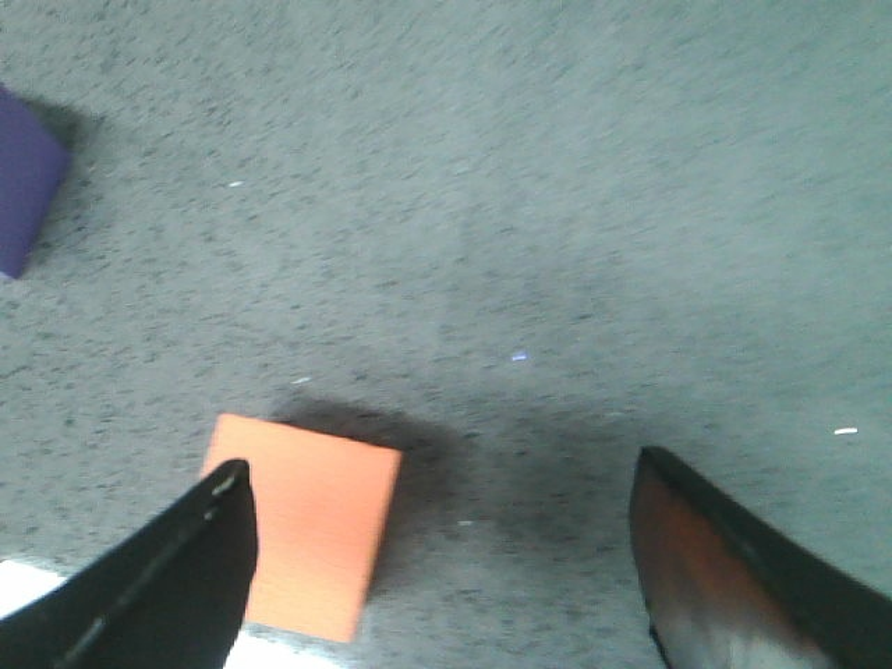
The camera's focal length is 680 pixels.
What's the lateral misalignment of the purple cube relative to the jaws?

left: 17.0 cm

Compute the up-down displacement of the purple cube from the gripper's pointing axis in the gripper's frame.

up: 3.4 cm

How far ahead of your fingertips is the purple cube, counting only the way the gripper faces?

18.7 cm

